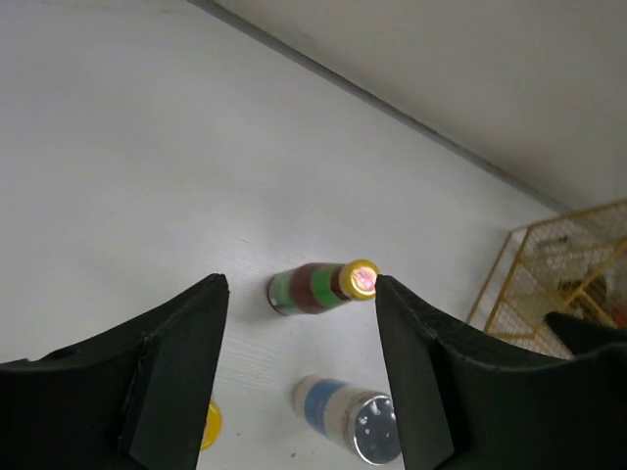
depth at pixel (230, 229): 45.5 cm
pixel (124, 454) distance to camera: 7.4 cm
sensor-to-shaker near (347, 416) distance: 32.9 cm
pixel (281, 251) to the shaker near (347, 416) straight line: 21.4 cm
distance camera to pixel (325, 225): 50.8 cm
pixel (588, 37) distance from pixel (124, 454): 56.1 cm
estimated 3D distance, pixel (573, 43) to pixel (219, 228): 46.1 cm
